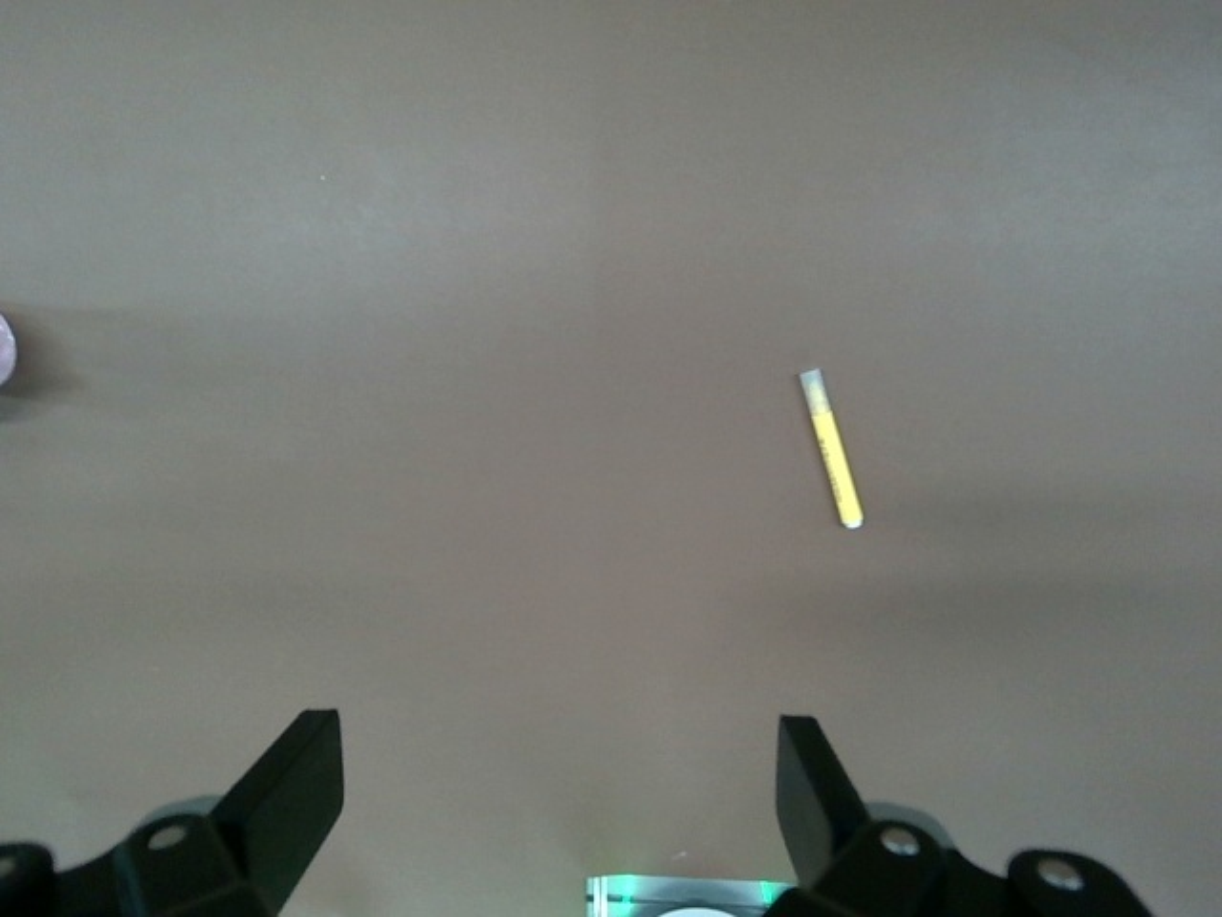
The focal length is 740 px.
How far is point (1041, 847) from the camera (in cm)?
65.0
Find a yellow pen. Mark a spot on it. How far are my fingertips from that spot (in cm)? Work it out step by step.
Where the fingertips would meet: pixel (567, 730), depth ≈ 16.4 cm
Yellow pen: pixel (831, 449), depth ≈ 59.6 cm
Forward = object depth - fingertip depth = 59.6 - 16.4 = 43.2 cm
Right of the fingertips ≈ 18.5 cm
Down from the fingertips ≈ -6.9 cm
Total distance = sqrt(forward^2 + right^2 + down^2) = sqrt(43.2^2 + 18.5^2 + (-6.9)^2) = 47.5 cm
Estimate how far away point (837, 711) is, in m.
0.639
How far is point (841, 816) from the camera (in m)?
0.114
